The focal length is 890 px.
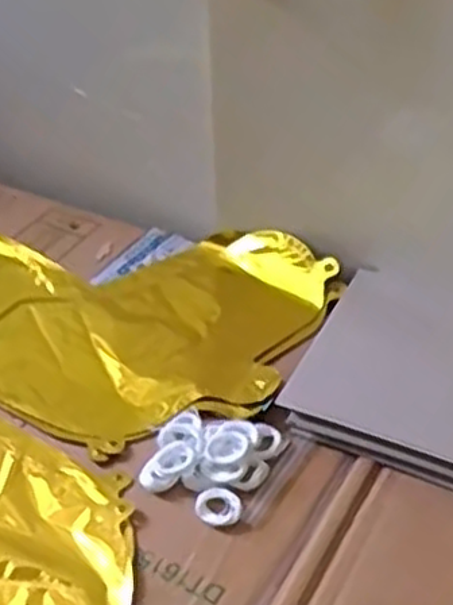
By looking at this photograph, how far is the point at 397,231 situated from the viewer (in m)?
0.690

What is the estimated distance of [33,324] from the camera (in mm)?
666

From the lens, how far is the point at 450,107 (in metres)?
0.662

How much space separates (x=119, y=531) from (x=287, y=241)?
0.969 feet

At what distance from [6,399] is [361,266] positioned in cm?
28.7

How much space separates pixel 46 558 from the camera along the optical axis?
0.509 m

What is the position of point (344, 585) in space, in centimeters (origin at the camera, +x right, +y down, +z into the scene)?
(6.6, 16.0, 49.6)

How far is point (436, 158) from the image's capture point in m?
0.673

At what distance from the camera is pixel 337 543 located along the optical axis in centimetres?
52.0

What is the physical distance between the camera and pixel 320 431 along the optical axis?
0.583 m

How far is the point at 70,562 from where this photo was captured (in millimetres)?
506

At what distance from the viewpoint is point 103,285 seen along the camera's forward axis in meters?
0.713

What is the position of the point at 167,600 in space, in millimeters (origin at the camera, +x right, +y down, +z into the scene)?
(-33, 168, 489)

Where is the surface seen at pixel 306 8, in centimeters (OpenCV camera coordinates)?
(5.4, -20.1, 63.6)
